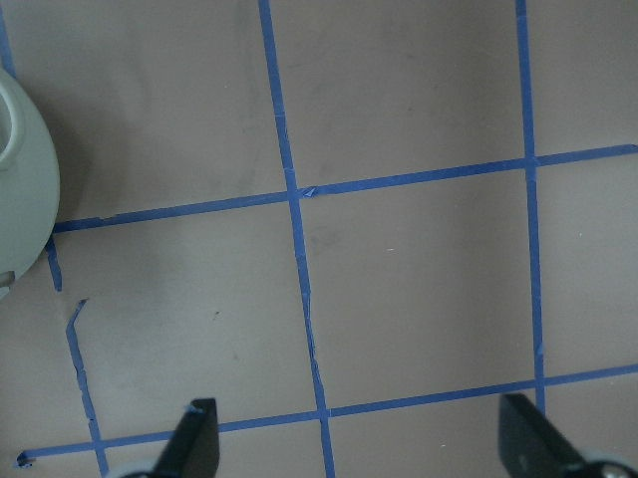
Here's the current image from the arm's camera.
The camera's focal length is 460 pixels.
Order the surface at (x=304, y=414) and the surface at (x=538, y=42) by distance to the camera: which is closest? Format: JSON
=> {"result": "surface at (x=538, y=42)"}
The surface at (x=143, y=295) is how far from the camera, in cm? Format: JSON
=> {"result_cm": 47.0}
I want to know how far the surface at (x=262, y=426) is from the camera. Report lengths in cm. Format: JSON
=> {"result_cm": 50.3}
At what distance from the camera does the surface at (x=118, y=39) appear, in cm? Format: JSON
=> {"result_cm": 42.2}
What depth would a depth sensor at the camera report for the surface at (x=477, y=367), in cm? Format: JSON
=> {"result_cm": 49.9}
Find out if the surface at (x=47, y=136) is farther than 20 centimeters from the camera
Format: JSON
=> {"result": true}
